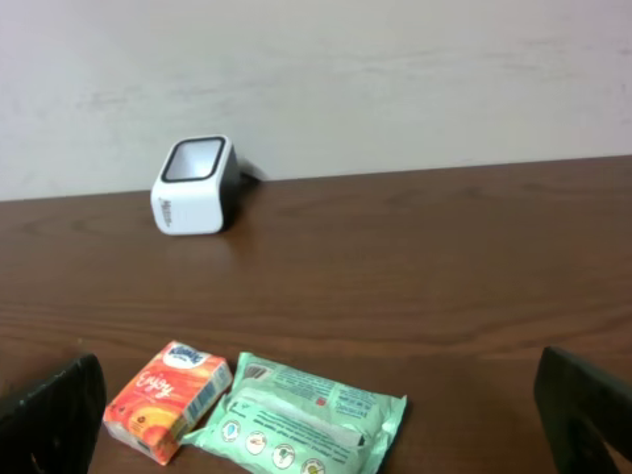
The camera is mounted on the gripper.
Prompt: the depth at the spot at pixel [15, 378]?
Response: Its depth is about 35.3 cm.

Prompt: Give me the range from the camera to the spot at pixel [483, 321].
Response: 33.5 cm from the camera.

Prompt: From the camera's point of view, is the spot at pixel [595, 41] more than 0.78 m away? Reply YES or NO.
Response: NO.

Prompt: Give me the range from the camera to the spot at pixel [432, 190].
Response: That's 54.3 cm.

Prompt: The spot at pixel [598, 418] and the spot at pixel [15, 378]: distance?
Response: Straight line: 41.8 cm.

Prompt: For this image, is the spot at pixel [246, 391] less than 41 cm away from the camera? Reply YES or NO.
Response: YES.

